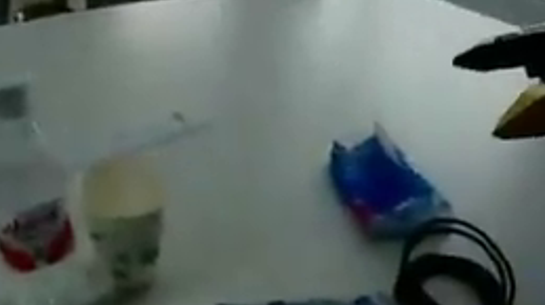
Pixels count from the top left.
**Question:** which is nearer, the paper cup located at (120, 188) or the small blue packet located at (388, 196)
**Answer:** The paper cup

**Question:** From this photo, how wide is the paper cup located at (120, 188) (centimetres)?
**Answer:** 4.7 centimetres

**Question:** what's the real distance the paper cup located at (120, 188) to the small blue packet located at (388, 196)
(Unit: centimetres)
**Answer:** 24.7 centimetres

